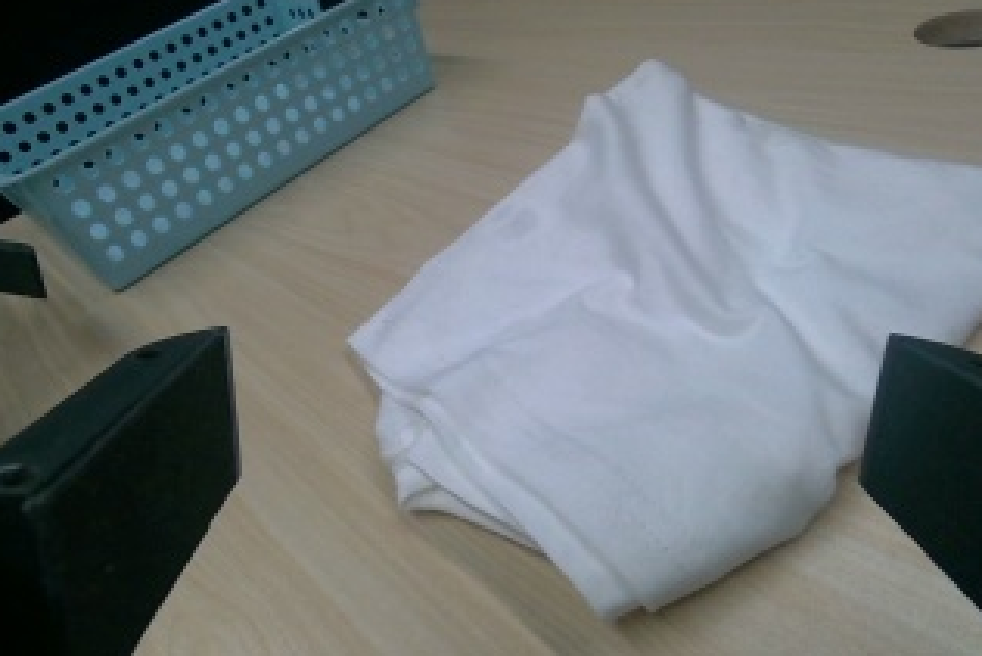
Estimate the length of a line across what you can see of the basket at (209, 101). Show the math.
Real span ≈ 27.5 cm
Edge pixels: (26, 214), (419, 27)
Apparent span = √((419 - 26)² + (214 - 27)²) = 435 px
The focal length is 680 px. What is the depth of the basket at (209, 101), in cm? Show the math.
Distance from the camera = focal length · real span / apparent span = 680 · 27.5 / 435 = 43.0 cm
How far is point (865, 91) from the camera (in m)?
0.336
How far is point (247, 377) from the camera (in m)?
0.298
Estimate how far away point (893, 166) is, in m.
0.251
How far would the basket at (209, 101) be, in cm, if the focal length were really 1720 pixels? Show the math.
Distance from the camera = focal length · real span / apparent span = 1720 · 27.5 / 435 = 108.7 cm
